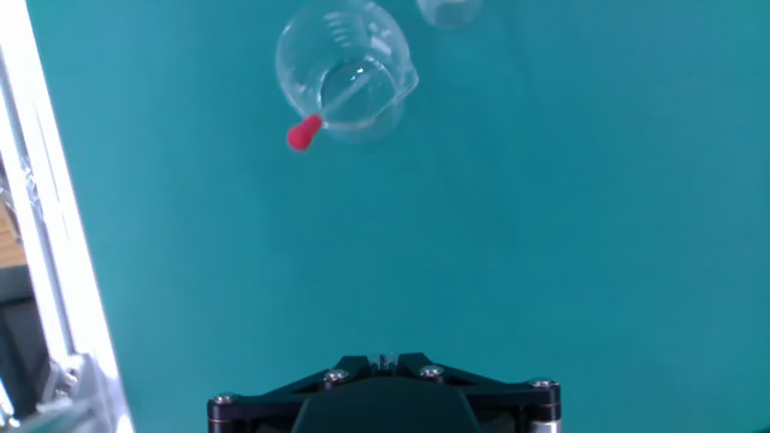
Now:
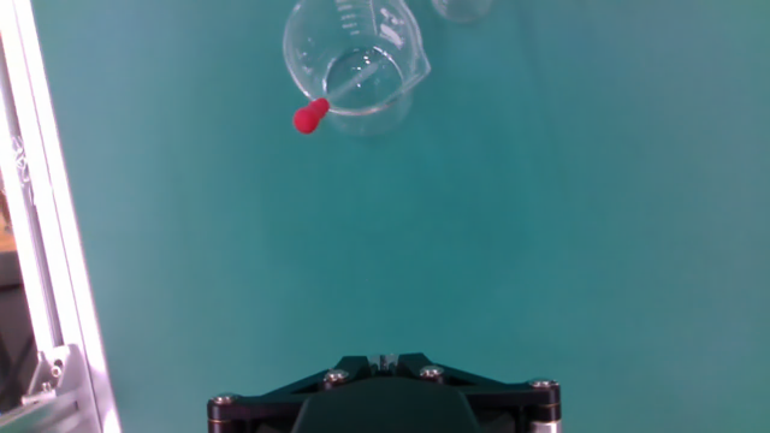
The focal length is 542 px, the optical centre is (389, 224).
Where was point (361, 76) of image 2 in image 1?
[355, 86]
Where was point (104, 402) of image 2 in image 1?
[116, 407]
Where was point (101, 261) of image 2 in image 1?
[110, 272]
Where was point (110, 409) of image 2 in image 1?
[122, 413]
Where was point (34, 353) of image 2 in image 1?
[47, 361]
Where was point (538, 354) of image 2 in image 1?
[533, 350]
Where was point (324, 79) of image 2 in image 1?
[318, 92]
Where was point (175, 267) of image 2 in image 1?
[180, 276]
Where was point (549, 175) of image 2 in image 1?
[538, 176]
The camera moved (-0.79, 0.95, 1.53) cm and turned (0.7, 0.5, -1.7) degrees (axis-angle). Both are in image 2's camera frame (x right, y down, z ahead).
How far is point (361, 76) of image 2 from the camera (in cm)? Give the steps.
In image 1: (355, 86)
Lens distortion: small
Corrected for the turn = (355, 86) rotated by (-0.7, -0.5, 1.7) degrees = (354, 92)
Parallax in y = 92 - 76 = 16 px
Pixels from centre = 92 - 224 = -132 px
Depth = (focal length · move down - pixels from centre · move ahead) / parallax = (542 · 0.95 - (-132) · 1.53) / 16 = (514.9 - (-201.96)) / 16 = 716.86 / 16 = 44.8 cm
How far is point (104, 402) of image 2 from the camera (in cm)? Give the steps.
In image 1: (116, 407)
Lens distortion: small
Corrected for the turn = (116, 407) rotated by (-0.7, -0.5, 1.7) degrees = (103, 407)
Parallax in y = 407 - 402 = 5 px, too small to triangulate
Depth ≈ 46.1 cm
